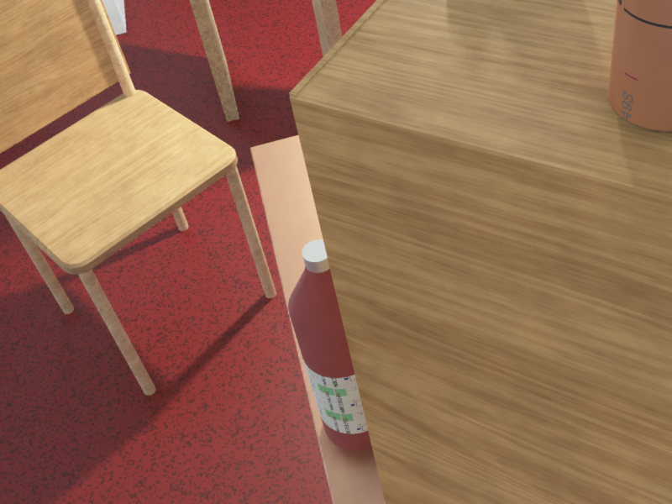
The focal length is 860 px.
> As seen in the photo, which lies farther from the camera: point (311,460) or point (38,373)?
point (38,373)
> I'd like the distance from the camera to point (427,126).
~52.6 centimetres
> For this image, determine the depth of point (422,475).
~87.5 centimetres
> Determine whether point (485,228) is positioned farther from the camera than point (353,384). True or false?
false
